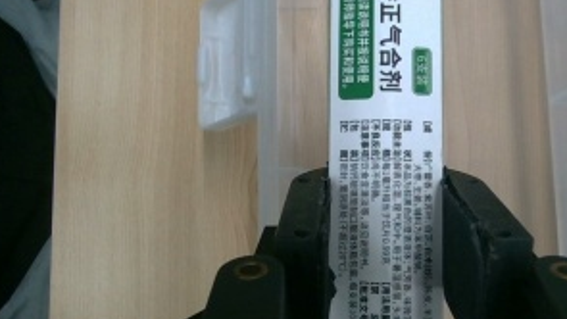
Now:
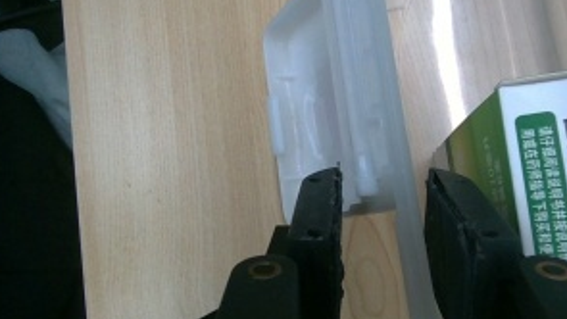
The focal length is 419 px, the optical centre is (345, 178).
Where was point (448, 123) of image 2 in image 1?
hidden
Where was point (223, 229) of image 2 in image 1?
[167, 143]
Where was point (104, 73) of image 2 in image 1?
[90, 20]
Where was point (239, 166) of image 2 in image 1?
[184, 100]
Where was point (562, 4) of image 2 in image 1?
hidden
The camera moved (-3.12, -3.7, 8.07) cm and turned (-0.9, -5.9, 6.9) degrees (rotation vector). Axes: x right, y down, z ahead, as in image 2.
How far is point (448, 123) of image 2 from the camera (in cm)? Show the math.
Same point in image 1: hidden, so can't triangulate
Depth by eye ≈ 18.6 cm
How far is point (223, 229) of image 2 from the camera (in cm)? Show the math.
Same point in image 1: (167, 143)
Lens distortion: small
With the camera's turn undone = (167, 143) rotated by (0.9, 5.9, -6.9) degrees = (213, 156)
Parallax in y = 156 - 229 = -73 px
Pixels from centre = 156 - 178 = -22 px
Depth = (focal length × move down - pixels from centre × move ahead) / parallax = (419 × (-3.7) - (-22) × 8.07) / (-73) = (-1550.3 - (-177.54)) / (-73) = -1372.76 / (-73) = 18.8 cm
